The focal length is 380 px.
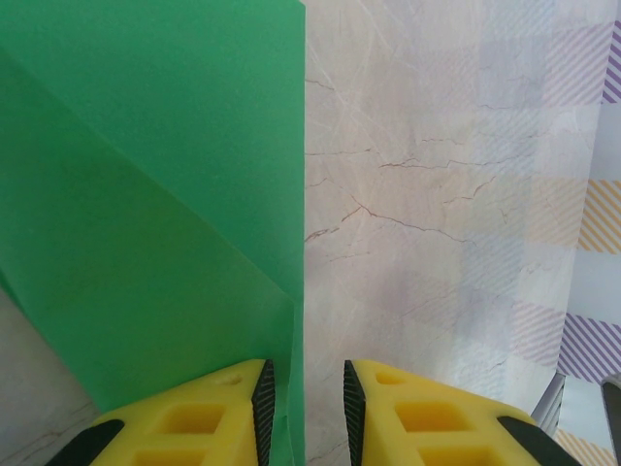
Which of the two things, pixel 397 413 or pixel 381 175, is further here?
pixel 381 175

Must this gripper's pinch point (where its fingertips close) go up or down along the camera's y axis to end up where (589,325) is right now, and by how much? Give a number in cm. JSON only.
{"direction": "down", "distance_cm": 8.2}

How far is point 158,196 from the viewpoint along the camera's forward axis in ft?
0.245

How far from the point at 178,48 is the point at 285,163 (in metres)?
0.035

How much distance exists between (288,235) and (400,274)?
61 millimetres

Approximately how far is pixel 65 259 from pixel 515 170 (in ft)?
0.767

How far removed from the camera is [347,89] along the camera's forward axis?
0.350ft

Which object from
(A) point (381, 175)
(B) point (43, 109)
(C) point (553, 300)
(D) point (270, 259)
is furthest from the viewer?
(C) point (553, 300)

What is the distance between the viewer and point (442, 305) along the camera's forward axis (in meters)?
0.179

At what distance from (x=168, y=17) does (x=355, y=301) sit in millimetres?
94

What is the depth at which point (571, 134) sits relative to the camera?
1.030ft

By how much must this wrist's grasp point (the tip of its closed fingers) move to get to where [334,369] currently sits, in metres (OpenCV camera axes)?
(0.009, 0.009, 0.031)

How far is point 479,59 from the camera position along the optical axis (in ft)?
0.540

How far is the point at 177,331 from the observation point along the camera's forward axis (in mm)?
82

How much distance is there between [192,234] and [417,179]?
9.3cm

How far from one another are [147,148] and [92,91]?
1.3cm

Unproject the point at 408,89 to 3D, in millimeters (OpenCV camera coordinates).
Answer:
(35, -49, 128)

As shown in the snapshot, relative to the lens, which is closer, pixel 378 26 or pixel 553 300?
pixel 378 26

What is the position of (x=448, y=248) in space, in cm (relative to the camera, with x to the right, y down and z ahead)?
(6.5, 0.6, 17.3)

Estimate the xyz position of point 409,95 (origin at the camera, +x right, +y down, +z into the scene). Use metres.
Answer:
(0.036, -0.047, 0.130)

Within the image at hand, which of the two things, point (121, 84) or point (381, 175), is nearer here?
point (121, 84)

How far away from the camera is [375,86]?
4.55 inches

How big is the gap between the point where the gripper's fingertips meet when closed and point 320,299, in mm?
26

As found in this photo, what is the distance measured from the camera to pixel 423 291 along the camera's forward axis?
0.530ft

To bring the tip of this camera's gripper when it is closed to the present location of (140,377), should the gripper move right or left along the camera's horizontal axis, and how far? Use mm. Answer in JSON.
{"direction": "left", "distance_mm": 35}

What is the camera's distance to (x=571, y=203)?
358 mm

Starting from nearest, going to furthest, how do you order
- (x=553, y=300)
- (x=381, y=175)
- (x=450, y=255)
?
(x=381, y=175), (x=450, y=255), (x=553, y=300)
